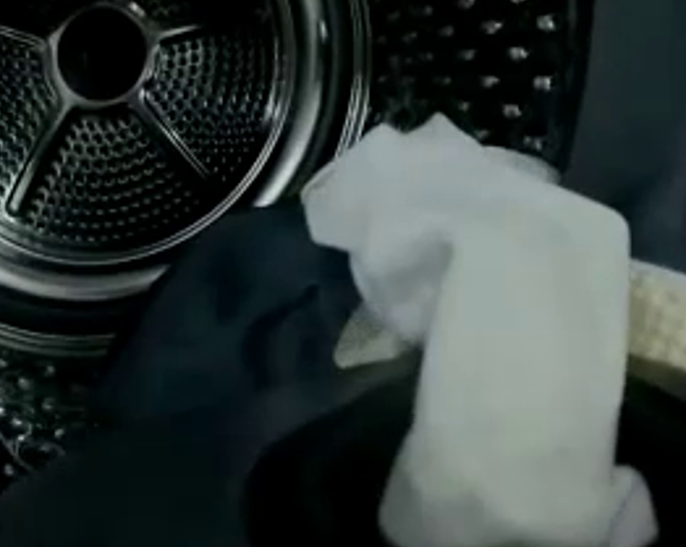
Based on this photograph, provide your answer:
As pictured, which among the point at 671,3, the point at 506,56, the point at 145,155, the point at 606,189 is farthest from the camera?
the point at 145,155

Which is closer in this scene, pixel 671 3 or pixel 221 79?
pixel 671 3

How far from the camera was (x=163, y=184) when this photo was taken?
0.451m

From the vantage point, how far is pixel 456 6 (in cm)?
30.1

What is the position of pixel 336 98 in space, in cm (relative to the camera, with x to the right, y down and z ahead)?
(-1.8, -20.6, 45.8)

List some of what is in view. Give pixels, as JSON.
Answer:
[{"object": "white cloth", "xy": [488, 370]}]

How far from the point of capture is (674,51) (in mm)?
95

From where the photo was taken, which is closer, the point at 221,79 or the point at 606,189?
the point at 606,189

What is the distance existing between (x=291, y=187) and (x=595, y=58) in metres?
0.396

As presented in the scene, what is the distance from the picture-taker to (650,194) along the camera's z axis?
0.122m

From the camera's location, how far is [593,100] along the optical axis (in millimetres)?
140

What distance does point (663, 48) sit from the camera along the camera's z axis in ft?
0.321

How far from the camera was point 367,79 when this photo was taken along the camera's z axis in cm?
45.9

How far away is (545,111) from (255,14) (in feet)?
1.159

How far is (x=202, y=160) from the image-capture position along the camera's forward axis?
0.459 m

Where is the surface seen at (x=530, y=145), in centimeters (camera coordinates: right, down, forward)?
(14.9, -10.2, 28.6)

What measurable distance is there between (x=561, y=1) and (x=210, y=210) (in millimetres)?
431

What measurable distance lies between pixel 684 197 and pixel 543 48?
0.202 m
